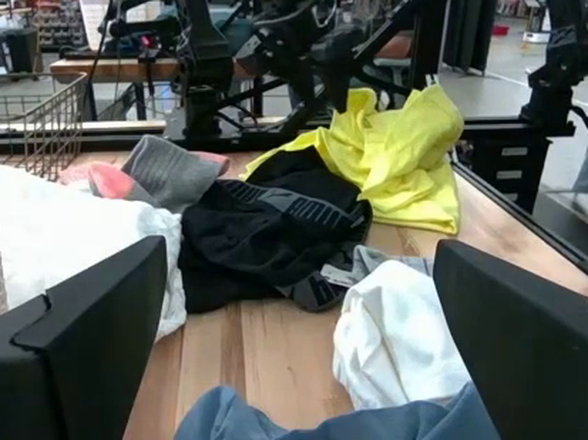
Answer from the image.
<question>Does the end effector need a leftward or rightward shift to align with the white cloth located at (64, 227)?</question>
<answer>I'm going with left.</answer>
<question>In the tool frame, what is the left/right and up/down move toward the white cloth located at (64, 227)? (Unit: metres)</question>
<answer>You'd move 0.17 metres left and 0.10 metres down.</answer>
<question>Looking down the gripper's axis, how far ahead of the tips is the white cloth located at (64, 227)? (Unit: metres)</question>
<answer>Looks like 0.23 metres.</answer>
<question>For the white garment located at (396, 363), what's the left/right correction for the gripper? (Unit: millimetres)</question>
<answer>It's 68 millimetres right.</answer>
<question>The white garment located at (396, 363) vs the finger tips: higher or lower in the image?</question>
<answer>In the image, the white garment located at (396, 363) appears lower than the finger tips.</answer>
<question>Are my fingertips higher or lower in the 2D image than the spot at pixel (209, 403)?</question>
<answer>The fingertips are higher in the 2D image.</answer>
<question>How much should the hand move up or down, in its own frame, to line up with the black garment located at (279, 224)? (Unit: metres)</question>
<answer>You'd move 0.12 metres down.</answer>
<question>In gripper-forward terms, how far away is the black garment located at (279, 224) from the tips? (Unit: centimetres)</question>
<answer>30 centimetres forward.</answer>
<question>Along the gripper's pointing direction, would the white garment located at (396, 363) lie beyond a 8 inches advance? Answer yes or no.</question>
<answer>no</answer>
